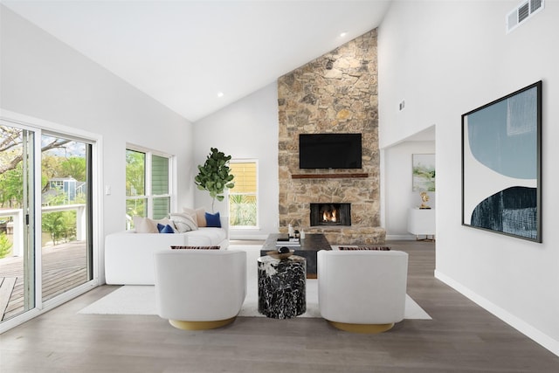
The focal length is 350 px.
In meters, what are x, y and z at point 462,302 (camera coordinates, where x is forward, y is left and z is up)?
(3.63, -1.91, -1.21)

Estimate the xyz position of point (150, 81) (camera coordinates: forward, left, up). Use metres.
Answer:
(5.33, 1.98, 1.61)

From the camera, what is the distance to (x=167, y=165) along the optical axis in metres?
7.21

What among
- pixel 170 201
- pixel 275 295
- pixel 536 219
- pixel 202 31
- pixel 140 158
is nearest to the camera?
pixel 536 219

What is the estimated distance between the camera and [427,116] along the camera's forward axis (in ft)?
16.0

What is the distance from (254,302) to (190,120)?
5.51m

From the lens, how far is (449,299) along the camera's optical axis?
3.76 meters

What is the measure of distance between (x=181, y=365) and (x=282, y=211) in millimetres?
5564

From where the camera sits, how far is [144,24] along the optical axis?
3.87m

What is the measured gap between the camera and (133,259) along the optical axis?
14.2 ft

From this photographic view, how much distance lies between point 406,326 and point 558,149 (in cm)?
180

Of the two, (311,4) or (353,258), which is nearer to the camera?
(353,258)

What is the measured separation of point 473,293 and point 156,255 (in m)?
3.23

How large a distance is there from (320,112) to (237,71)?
2313 millimetres

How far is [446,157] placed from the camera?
4332mm

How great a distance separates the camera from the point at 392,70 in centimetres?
656

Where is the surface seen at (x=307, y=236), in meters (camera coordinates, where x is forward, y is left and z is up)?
(5.89, -0.48, -0.85)

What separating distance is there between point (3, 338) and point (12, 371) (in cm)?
69

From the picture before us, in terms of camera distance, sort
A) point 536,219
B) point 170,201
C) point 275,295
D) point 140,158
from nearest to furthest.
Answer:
point 536,219
point 275,295
point 140,158
point 170,201

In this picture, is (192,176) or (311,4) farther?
(192,176)

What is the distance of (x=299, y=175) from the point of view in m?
7.79

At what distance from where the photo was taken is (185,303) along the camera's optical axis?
288 cm
